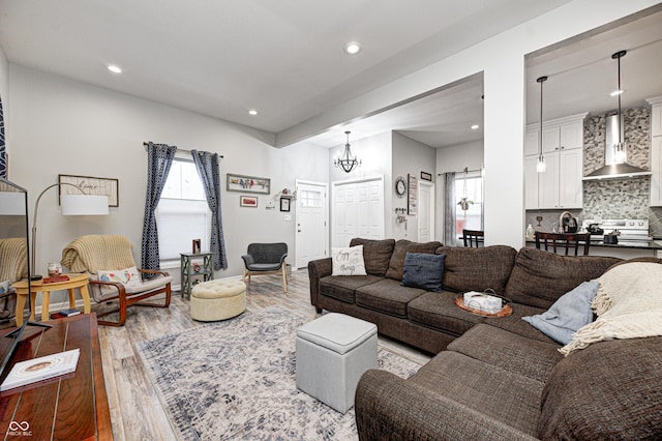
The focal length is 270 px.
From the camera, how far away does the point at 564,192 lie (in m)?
4.75

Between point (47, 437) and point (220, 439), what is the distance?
836mm

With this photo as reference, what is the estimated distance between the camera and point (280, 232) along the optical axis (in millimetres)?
5715

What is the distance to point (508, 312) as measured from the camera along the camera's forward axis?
2018 mm

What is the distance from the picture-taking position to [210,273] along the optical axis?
4336 millimetres

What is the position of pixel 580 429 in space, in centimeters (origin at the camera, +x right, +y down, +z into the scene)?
(56, 47, 61)

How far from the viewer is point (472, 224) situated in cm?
643

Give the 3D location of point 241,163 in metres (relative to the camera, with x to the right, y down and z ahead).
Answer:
(-1.68, -1.08, 5.07)

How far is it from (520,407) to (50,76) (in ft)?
17.7

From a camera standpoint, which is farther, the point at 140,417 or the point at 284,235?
the point at 284,235

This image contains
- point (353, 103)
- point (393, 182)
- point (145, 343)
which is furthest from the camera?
point (393, 182)

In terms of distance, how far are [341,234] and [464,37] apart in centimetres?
446

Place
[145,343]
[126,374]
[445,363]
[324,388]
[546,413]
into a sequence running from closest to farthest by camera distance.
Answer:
1. [546,413]
2. [445,363]
3. [324,388]
4. [126,374]
5. [145,343]

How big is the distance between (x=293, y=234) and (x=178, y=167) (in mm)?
2554

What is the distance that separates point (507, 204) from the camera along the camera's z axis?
2.49 meters

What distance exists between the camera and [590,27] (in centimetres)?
206

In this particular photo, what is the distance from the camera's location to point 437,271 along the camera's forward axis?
266 centimetres

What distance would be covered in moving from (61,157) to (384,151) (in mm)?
5007

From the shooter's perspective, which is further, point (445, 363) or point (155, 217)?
point (155, 217)

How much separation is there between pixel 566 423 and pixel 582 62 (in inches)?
159

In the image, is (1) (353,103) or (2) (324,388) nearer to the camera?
(2) (324,388)

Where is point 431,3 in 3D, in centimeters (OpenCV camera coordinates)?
(82, -177, 221)

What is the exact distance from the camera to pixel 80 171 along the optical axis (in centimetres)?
353
